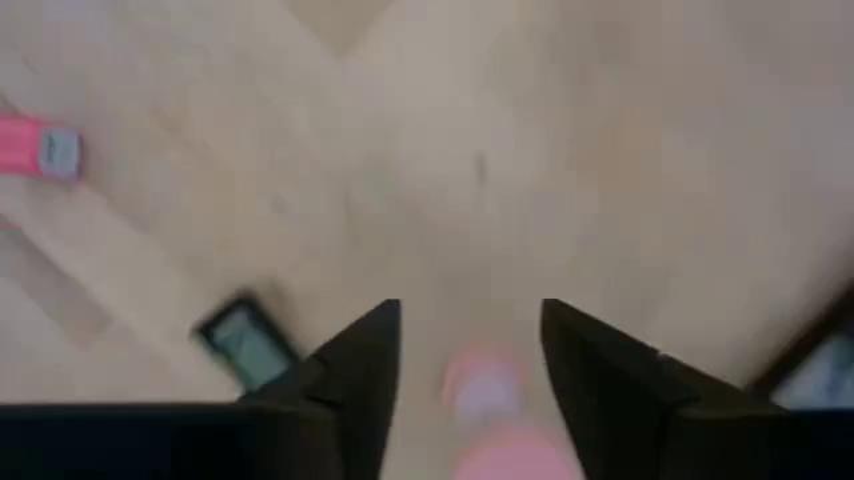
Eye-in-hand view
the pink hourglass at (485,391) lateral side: right
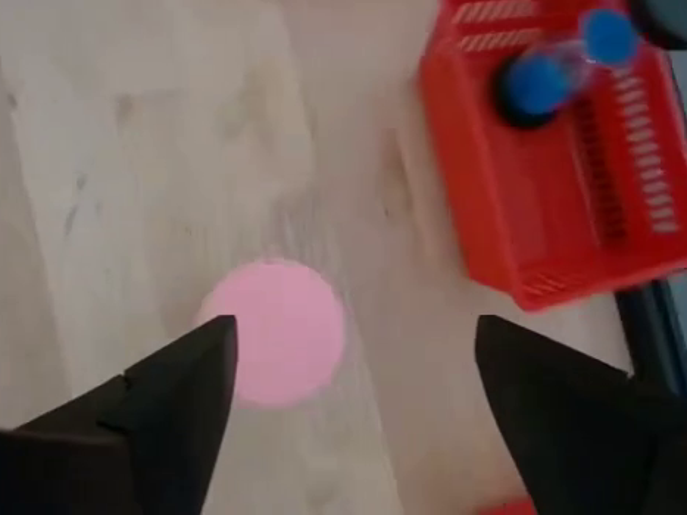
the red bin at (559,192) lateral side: right
